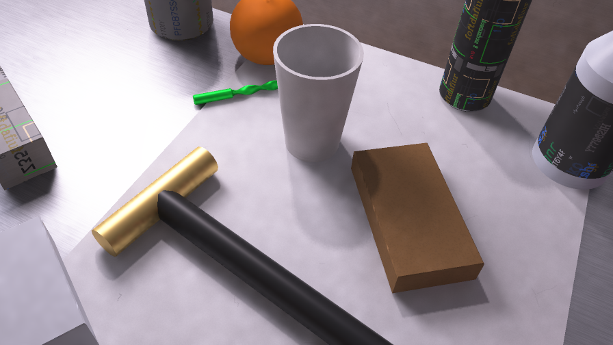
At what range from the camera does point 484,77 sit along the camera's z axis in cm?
49.6

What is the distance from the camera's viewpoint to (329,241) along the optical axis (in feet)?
1.40

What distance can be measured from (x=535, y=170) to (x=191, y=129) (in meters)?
0.32

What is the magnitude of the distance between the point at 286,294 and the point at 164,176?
0.14 m

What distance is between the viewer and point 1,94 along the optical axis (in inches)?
18.43

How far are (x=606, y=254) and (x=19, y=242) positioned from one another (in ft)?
1.47

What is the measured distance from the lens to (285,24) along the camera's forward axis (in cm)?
52.1

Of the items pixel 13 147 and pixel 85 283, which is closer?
pixel 85 283

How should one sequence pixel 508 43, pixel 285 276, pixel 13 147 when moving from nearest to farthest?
pixel 285 276, pixel 13 147, pixel 508 43

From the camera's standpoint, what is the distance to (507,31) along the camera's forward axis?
1.505 feet

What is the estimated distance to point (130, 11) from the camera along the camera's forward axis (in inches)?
24.51

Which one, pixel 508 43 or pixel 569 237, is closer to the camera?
pixel 569 237

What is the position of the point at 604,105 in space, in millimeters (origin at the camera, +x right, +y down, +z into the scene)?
(228, -51, 408)

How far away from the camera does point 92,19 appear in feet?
2.00

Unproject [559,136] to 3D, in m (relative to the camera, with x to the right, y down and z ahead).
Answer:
(0.215, -0.031, 0.454)

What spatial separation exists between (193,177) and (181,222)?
1.82 inches

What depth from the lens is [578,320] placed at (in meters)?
0.39

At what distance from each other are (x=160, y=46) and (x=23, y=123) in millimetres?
185

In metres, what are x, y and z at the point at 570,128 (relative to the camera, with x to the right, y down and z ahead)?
(0.218, -0.036, 0.439)

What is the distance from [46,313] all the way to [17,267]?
0.04m

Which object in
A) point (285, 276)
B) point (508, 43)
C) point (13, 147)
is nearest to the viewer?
point (285, 276)

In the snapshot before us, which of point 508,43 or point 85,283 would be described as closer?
point 85,283

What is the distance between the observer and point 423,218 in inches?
16.38
